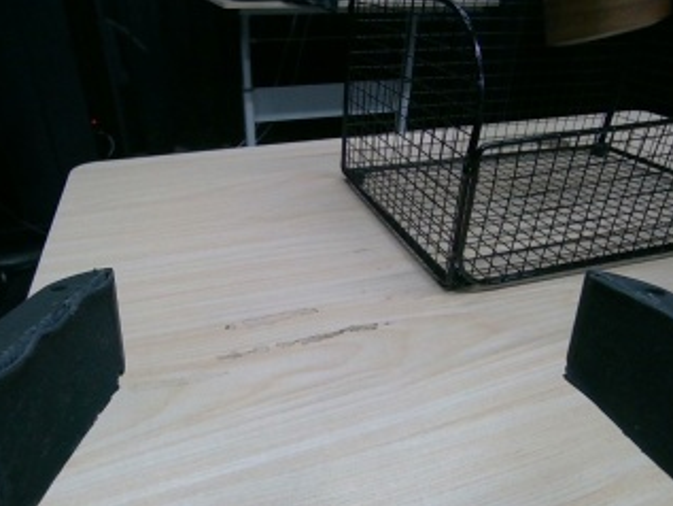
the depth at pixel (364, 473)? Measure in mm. 194 millimeters
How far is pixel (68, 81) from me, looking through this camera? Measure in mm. 1249 millimeters
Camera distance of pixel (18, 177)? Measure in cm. 127.2 centimeters
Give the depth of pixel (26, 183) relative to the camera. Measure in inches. 50.9 inches
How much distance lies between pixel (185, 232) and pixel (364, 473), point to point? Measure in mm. 239 millimeters
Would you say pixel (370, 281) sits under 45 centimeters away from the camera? yep
